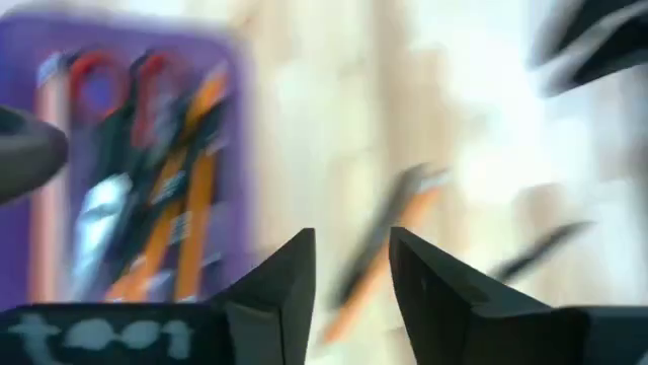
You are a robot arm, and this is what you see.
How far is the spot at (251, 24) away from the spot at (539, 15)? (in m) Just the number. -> 0.327
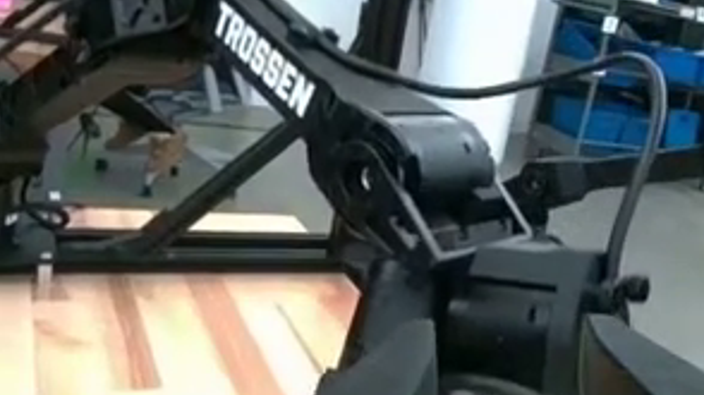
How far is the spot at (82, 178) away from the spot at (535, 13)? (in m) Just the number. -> 2.939
